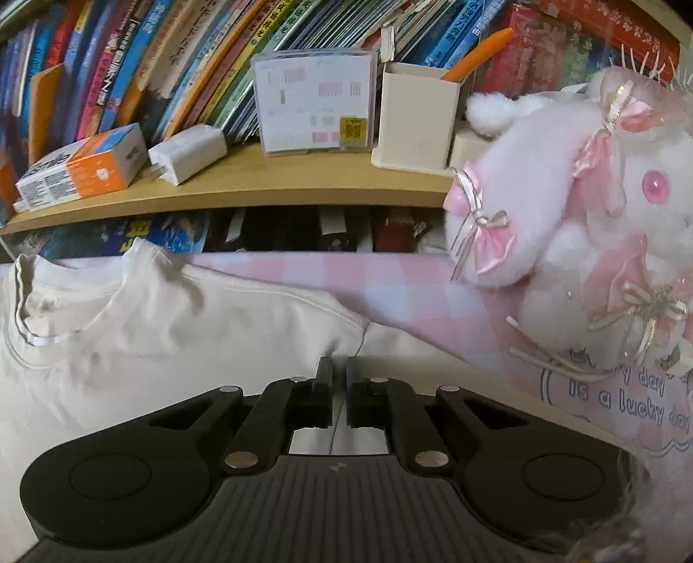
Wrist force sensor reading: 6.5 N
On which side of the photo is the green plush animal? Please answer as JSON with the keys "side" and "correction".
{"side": "right", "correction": "The plush animal is white and pink, not green."}

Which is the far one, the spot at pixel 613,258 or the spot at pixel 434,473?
spot at pixel 613,258

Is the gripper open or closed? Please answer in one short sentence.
The gripper is nearly closed, with only a narrow gap between its fingertips.

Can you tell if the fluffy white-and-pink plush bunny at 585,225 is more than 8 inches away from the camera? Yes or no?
No.

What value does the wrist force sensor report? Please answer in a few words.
6.5 N.

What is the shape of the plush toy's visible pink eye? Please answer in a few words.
Round.

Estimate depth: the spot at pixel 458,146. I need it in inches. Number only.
7.6

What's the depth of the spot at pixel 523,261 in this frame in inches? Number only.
5.7

